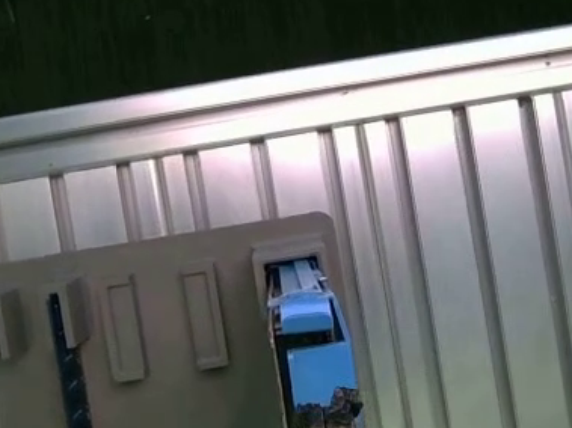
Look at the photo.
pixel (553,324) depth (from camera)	35.2 centimetres.
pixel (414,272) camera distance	35.0 centimetres.
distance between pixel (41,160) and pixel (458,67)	24.8 centimetres.
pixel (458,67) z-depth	34.3 centimetres.
